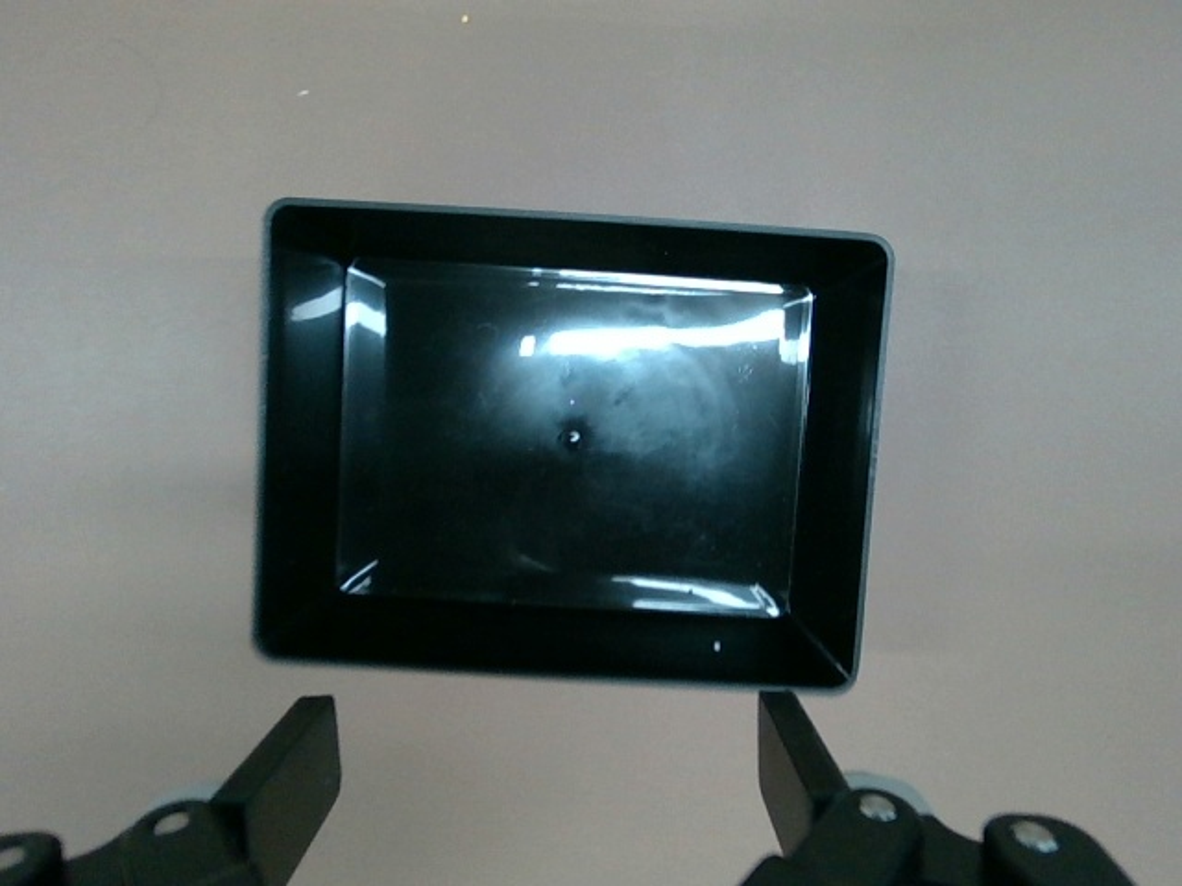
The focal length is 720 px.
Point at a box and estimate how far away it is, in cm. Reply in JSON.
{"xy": [575, 220], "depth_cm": 35.2}
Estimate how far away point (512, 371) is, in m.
0.463
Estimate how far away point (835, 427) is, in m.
0.421
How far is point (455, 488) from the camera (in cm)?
46.9
